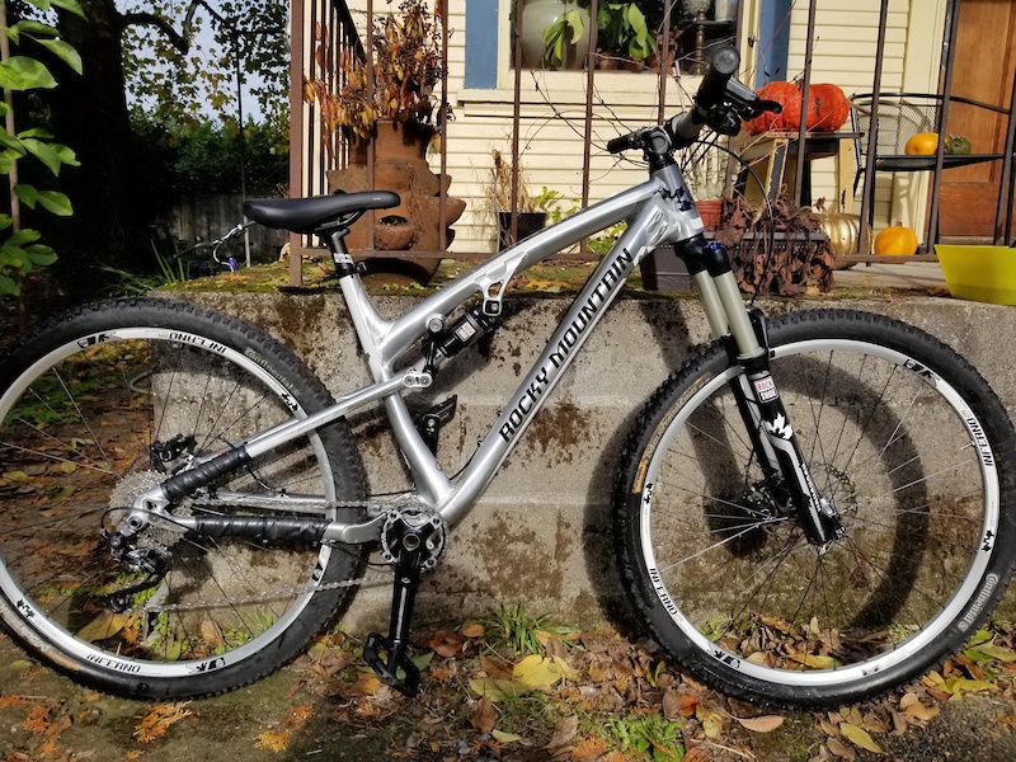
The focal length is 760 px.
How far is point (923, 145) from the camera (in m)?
3.188
